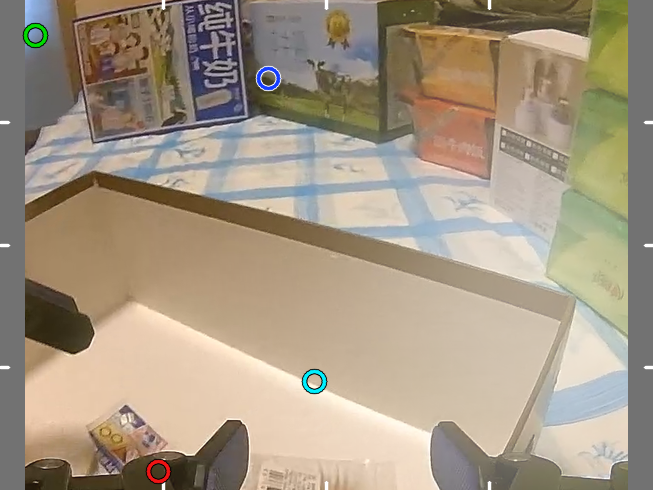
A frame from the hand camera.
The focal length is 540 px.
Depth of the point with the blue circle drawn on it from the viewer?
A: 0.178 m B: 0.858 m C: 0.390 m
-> B: 0.858 m
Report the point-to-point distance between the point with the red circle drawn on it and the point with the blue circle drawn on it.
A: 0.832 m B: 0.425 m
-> A: 0.832 m
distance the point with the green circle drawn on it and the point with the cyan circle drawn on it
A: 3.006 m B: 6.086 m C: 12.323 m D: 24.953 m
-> A: 3.006 m
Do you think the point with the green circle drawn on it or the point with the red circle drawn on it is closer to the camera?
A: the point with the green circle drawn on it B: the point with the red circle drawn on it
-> B: the point with the red circle drawn on it
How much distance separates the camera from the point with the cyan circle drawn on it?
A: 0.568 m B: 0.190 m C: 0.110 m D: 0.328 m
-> D: 0.328 m
